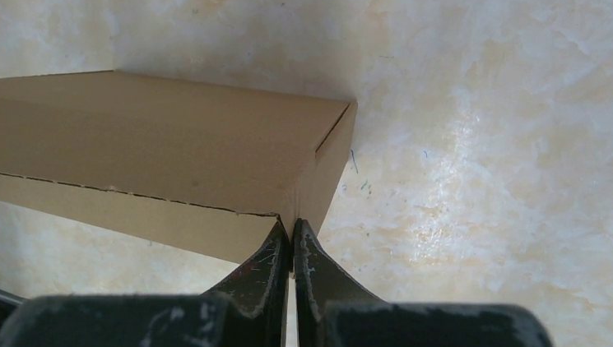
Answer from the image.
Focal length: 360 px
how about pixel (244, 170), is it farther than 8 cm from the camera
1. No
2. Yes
2
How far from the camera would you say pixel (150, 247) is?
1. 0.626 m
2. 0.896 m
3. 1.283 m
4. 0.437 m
4
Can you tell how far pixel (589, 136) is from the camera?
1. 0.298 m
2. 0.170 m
1
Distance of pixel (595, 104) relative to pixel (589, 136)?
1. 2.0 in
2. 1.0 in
2
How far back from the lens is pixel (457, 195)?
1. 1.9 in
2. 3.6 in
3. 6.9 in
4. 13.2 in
4
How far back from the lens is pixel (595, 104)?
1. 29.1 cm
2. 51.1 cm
1
